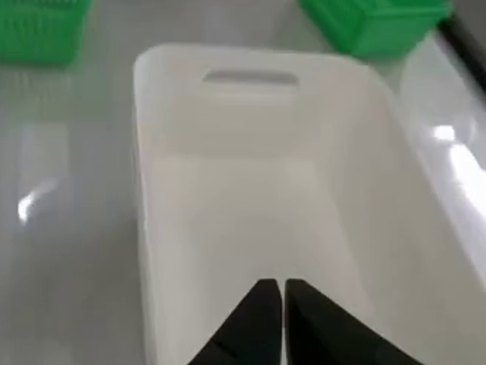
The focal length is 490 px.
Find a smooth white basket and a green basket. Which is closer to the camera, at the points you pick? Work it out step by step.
Smooth white basket: pixel (286, 195), depth: about 37.3 cm
Green basket: pixel (365, 5), depth: about 46.1 cm
Comparison: 37.3 < 46.1
Closer: smooth white basket
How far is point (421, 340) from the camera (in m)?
0.260
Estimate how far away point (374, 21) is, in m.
0.467
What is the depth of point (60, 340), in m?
0.278
